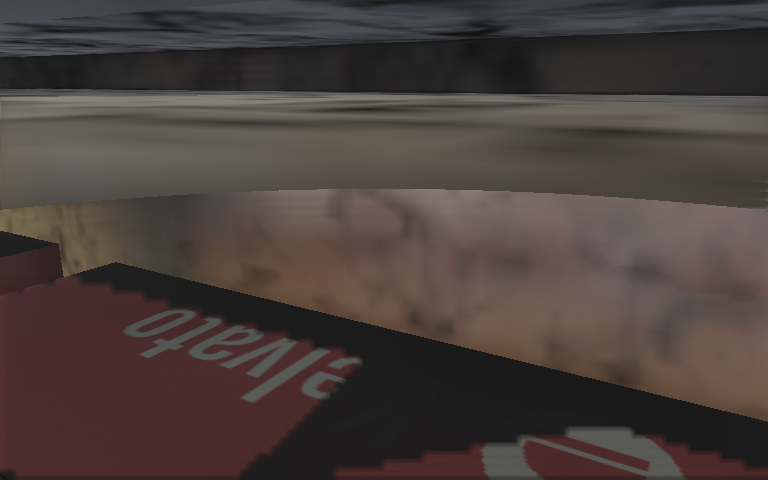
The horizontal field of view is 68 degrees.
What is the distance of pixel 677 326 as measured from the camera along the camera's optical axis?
7.27 inches

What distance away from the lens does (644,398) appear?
0.535 ft

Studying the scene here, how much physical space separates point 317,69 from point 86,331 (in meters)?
0.13

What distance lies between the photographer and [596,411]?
15.6cm

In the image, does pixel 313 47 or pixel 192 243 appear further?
pixel 192 243

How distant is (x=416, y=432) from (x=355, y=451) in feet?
0.06

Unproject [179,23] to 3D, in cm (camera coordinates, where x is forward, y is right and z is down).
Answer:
(14.5, -5.2, -5.5)

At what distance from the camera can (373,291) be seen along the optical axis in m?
0.24

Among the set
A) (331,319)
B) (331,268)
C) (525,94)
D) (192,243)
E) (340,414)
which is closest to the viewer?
(340,414)

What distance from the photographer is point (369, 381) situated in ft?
0.56

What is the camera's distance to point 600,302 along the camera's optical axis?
196mm

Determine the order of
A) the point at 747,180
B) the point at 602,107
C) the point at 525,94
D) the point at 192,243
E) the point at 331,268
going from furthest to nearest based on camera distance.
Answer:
the point at 192,243
the point at 331,268
the point at 525,94
the point at 602,107
the point at 747,180

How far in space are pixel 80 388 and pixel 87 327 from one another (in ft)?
0.16

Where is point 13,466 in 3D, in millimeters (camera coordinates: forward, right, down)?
(134, -87, 53)

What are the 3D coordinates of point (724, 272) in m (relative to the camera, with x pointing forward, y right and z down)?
(0.174, 0.104, 0.010)

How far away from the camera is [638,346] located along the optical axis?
19.2 centimetres

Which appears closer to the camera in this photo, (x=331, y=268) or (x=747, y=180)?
(x=747, y=180)

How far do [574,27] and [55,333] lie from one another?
0.20 meters

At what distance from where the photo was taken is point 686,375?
0.19 m

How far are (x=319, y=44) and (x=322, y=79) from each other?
0.01 m

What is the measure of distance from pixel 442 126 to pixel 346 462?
0.11 meters

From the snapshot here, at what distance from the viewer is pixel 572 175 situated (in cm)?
2.3

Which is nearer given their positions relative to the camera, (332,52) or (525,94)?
(525,94)
